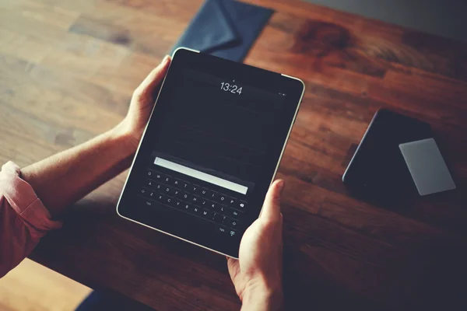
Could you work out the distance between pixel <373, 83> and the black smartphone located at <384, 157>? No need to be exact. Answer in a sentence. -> Pixel <373, 83> and the black smartphone located at <384, 157> sit about 12cm from each other.
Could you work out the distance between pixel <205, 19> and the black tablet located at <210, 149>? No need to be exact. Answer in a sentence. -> Pixel <205, 19> and the black tablet located at <210, 149> sit about 27cm from each other.
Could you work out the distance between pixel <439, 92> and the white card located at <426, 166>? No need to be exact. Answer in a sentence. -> Pixel <439, 92> and the white card located at <426, 166> sit about 12cm from each other.
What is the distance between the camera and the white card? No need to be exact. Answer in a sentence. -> The camera is separated from the white card by 92cm.
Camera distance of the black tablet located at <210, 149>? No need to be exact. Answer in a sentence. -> The photo places the black tablet located at <210, 149> at a depth of 86cm.
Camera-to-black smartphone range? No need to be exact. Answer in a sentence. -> The black smartphone has a depth from the camera of 92cm.
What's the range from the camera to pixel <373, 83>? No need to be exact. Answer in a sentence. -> The depth of pixel <373, 83> is 98cm.
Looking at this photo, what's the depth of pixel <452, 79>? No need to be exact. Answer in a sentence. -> Pixel <452, 79> lies at roughly 97cm from the camera.
